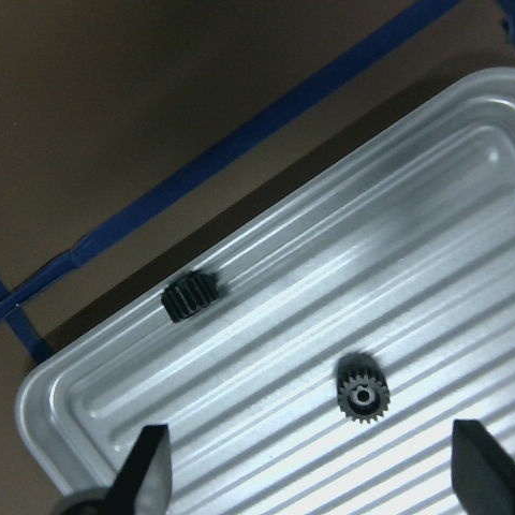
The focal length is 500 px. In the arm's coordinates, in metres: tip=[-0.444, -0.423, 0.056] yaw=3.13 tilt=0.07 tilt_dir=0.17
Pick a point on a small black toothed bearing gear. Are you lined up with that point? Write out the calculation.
Small black toothed bearing gear: pixel (363, 397)
Where the gripper would land: (308, 372)
Gap right in the image ≈ 0.023 m
Gap up in the image ≈ -0.008 m
Image right, in the arm's axes = (cos(yaw), sin(yaw)) = (cos(3.13), sin(3.13)) = (-1.000, 0.012)
Image up, in the arm's axes = (-sin(yaw), cos(yaw)) = (-0.012, -1.000)
Move = gap right × image right + gap up × image up = 0.023 × (-1.000, 0.012) + (-0.008) × (-0.012, -1.000) = (-0.023, 0.008) m
Target = tip + move = (-0.444, -0.423) + (-0.023, 0.008) = (-0.467, -0.415) m
Length of the move = √((-0.023)² + 0.008²) = 0.024 m
Lined up (within 0.02 m)? 0.024 ≥ 0.02, so no
